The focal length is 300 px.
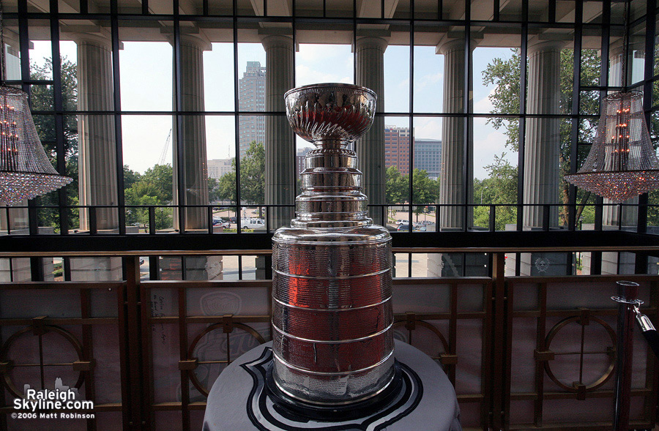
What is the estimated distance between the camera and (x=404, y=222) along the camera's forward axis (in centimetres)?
775

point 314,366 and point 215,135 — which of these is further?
point 215,135

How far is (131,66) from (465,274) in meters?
9.83

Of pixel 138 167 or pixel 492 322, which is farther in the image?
pixel 138 167

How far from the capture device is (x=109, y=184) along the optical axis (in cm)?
748

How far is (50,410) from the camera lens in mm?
1703

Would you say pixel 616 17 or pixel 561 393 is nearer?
pixel 561 393

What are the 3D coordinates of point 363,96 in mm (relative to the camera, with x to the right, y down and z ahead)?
(116, -402, 1021)

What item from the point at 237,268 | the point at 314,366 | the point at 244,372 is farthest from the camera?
the point at 237,268

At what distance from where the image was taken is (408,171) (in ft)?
25.8

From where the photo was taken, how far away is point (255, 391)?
109cm

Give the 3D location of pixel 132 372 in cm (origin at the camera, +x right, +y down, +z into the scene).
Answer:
(-112, 89, 171)

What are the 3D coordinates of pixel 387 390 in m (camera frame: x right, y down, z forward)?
(0.20, 0.61, 1.06)

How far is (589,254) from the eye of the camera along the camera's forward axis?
7785 mm

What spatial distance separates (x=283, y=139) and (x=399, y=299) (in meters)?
6.58

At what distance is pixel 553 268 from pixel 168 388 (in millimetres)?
9283

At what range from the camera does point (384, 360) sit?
41.6 inches

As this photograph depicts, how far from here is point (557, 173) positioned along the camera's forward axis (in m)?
7.89

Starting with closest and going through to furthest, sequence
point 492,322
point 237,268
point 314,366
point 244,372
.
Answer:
1. point 314,366
2. point 244,372
3. point 492,322
4. point 237,268

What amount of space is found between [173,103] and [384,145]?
5.38m

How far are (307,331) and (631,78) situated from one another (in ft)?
36.2

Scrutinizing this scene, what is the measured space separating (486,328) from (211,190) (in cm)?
716

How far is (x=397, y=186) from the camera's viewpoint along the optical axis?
7.86 metres
